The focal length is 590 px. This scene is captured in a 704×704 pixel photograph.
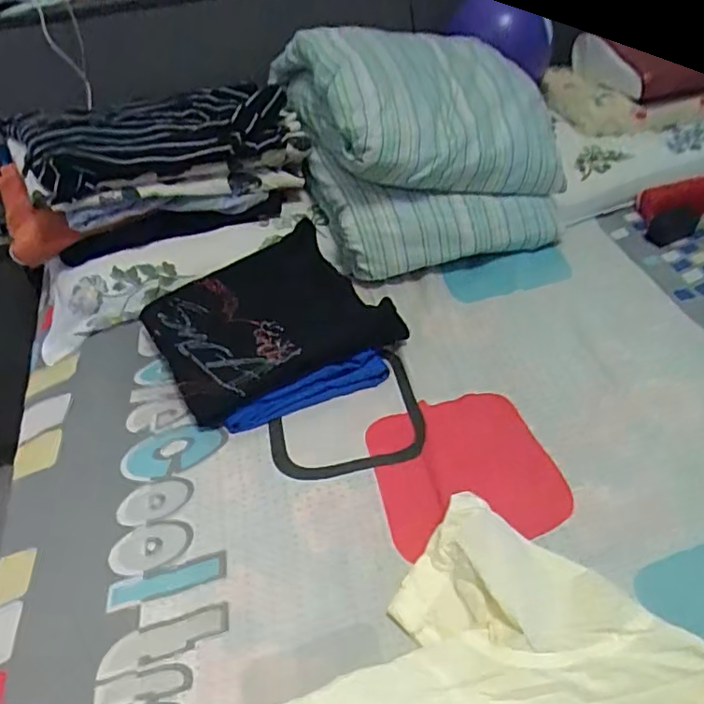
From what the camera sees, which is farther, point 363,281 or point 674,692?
point 363,281

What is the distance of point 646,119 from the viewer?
107.5 cm

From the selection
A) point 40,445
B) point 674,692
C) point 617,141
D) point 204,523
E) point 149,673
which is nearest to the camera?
point 674,692

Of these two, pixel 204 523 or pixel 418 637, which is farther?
pixel 204 523

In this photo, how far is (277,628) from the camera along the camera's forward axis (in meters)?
0.51

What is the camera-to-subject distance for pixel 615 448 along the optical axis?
2.111 ft

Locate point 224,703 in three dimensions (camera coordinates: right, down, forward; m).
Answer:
(-0.101, 0.279, 0.467)

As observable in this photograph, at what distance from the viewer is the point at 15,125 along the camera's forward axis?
2.967 feet

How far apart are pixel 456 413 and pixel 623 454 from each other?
0.18 m

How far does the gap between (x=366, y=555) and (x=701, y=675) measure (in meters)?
0.27

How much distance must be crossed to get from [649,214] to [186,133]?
75.1cm

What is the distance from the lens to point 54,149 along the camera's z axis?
2.545 feet

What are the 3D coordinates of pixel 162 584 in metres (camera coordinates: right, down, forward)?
(-0.176, 0.216, 0.547)

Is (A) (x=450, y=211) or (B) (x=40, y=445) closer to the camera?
(B) (x=40, y=445)

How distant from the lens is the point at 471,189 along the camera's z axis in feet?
2.84

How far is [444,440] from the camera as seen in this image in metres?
0.67

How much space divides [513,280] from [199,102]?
1.886 ft

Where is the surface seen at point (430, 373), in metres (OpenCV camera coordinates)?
(0.101, 0.027, 0.752)

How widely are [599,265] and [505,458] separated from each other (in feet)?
1.40

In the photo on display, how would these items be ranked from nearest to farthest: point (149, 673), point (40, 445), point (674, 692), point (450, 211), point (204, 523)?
point (674, 692) < point (149, 673) < point (204, 523) < point (40, 445) < point (450, 211)

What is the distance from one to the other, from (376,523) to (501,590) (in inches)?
5.18

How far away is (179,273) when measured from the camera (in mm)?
880

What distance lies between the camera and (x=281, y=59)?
3.375 ft
